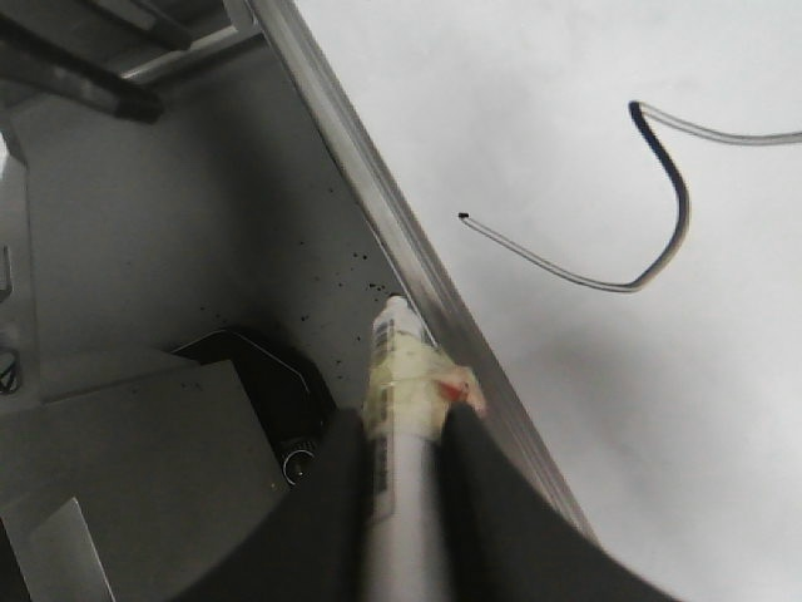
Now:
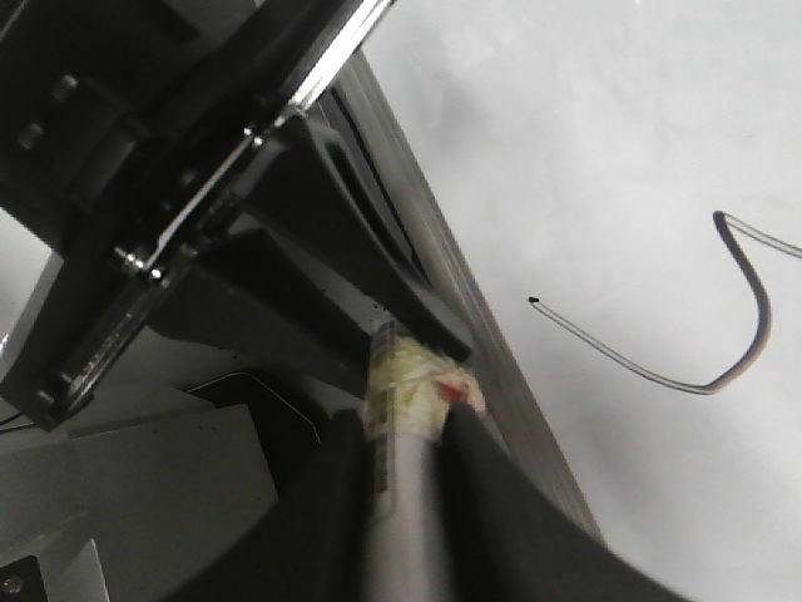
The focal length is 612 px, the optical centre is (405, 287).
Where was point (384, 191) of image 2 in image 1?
[311, 117]
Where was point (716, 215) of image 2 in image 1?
[631, 105]
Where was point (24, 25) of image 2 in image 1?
moved
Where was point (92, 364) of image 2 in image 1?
moved
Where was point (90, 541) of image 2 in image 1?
[72, 500]
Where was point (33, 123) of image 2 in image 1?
moved
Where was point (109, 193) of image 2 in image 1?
moved
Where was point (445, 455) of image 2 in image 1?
on the gripper
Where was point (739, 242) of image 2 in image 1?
[656, 132]
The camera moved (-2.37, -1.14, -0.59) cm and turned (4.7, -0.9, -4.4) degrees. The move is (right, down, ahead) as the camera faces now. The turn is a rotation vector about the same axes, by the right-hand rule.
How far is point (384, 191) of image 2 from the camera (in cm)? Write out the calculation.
Match in image 1: (311, 117)
Lens distortion: small
With the camera's turn undone = (311, 117) rotated by (-4.7, 0.9, 4.4) degrees = (334, 164)
Disparity in x = 334 − 384 = -50 px
Pixels from centre = 334 − 405 = -71 px
Depth = (focal length × move right − pixels from centre × move ahead) / disparity = (612 × (-2.37) − (-71) × (-0.59)) / (-50) = (-1450.44 − 41.89) / (-50) = -1492.33 / (-50) = 29.8 cm
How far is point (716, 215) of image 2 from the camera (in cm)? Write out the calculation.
Match in image 1: (631, 105)
Lens distortion: small
With the camera's turn undone = (631, 105) rotated by (-4.7, 0.9, 4.4) degrees = (649, 175)
Disparity in x = 649 − 716 = -67 px
Pixels from centre = 649 − 405 = 244 px
Depth = (focal length × move right − pixels from centre × move ahead) / disparity = (612 × (-2.37) − 244 × (-0.59)) / (-67) = (-1450.44 − (-143.96)) / (-67) = -1306.48 / (-67) = 19.5 cm
